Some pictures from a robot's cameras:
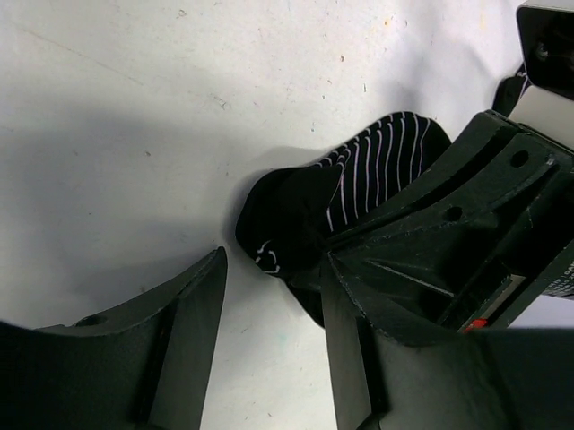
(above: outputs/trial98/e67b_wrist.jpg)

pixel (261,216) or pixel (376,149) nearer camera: pixel (261,216)
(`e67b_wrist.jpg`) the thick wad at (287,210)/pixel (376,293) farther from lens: thick wad at (287,210)
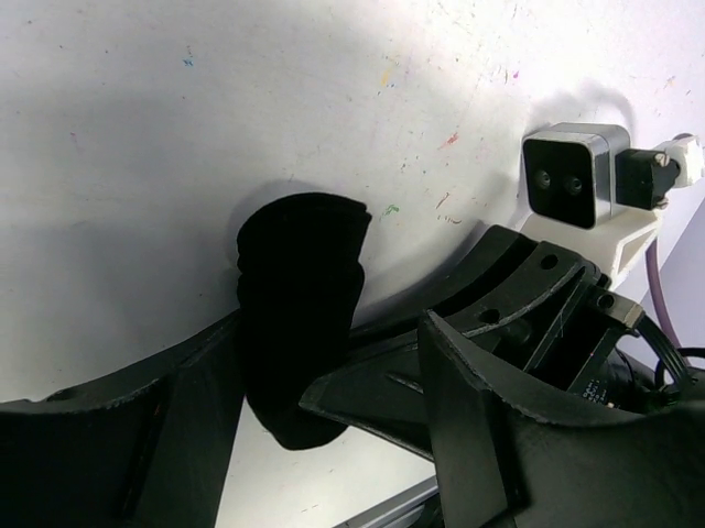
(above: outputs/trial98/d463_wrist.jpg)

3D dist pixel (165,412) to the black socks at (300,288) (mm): 67
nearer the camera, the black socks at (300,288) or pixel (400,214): black socks at (300,288)
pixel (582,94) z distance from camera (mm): 222
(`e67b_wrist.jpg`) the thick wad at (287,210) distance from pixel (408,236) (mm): 57
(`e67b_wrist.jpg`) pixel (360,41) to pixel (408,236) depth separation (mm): 24
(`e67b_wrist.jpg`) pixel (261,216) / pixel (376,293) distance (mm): 70
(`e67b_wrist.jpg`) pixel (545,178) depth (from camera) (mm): 137
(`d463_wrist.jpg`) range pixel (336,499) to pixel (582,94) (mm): 269
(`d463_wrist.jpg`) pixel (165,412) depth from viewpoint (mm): 82
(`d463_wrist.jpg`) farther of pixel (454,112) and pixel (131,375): pixel (454,112)
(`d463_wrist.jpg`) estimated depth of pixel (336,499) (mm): 262
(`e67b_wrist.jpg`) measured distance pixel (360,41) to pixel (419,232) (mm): 106
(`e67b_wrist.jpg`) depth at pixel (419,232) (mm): 158
